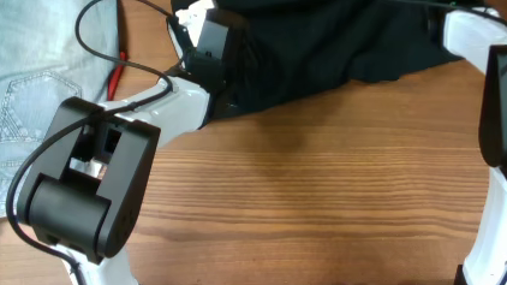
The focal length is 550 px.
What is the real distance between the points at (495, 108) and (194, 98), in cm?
33.1
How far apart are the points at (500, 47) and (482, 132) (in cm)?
9.4
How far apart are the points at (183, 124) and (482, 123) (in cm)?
33.4
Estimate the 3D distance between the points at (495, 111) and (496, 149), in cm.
3.9
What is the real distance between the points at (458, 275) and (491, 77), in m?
0.299
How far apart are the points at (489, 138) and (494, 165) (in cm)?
2.8
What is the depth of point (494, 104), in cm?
56.0
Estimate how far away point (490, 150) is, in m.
0.573
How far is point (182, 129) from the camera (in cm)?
64.3
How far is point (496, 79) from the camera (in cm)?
55.1
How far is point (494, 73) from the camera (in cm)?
55.7
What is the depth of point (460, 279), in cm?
71.5
